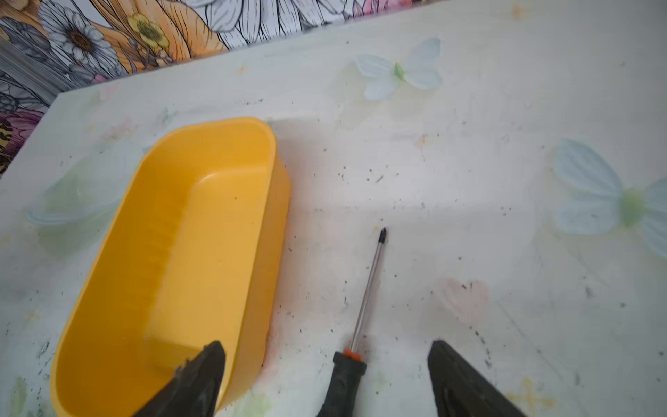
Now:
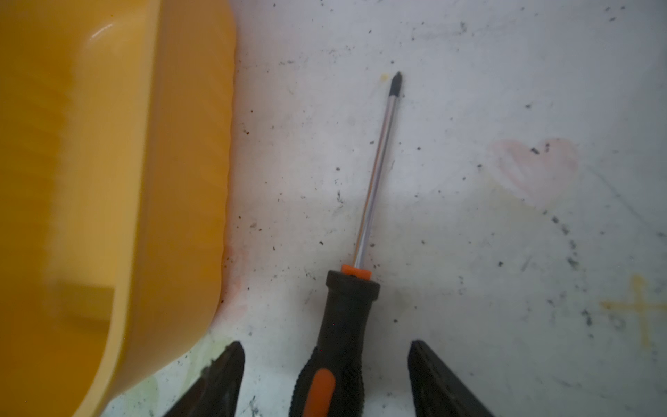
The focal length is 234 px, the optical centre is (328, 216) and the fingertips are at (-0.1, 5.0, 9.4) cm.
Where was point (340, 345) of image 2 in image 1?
[340, 407]
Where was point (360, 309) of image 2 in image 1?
[353, 381]
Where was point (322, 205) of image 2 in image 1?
[334, 304]
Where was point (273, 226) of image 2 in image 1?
[302, 315]
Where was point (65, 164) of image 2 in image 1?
[171, 256]
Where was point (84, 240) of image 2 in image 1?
[174, 310]
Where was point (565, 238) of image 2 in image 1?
[483, 346]
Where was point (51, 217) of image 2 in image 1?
[155, 291]
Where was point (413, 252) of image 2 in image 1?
[390, 344]
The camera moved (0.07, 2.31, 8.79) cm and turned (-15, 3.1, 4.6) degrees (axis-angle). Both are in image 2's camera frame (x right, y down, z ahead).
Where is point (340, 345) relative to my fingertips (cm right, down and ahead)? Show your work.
Match in image 1: (340, 407)
Lens distortion: small, but non-square pixels can throw off triangulation
Depth by eye: about 9.9 cm
Right of the camera: about 0.5 cm
Down from the camera: about 5.1 cm
Offset = (right, down, depth) - fingertips = (0.5, 5.1, 9.9) - (-0.1, 5.0, 9.4) = (0.6, 0.1, 0.5) cm
Between the fingers? yes
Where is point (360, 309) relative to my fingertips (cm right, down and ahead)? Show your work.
Match in image 1: (353, 381)
Lens distortion: small, but non-square pixels can throw off triangulation
Depth by eye: about 10.3 cm
Right of the camera: about 1.4 cm
Down from the camera: about 3.9 cm
Offset = (right, down, depth) - fingertips = (1.4, 3.9, 10.3) - (-0.1, 5.0, 9.4) = (1.5, -1.1, 0.9) cm
Between the fingers? maybe
